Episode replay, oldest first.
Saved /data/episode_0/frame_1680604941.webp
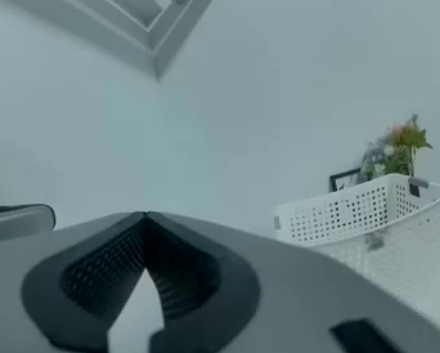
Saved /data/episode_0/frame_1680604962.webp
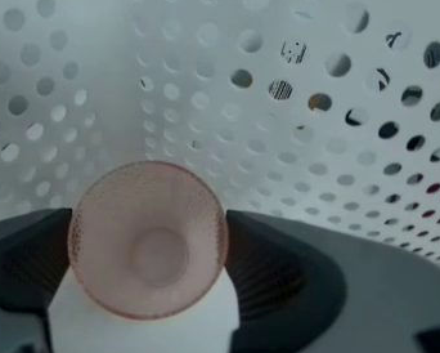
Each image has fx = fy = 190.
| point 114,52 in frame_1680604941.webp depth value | 58 cm |
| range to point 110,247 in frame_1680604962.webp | 9 cm |
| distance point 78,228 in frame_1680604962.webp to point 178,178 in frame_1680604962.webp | 5 cm |
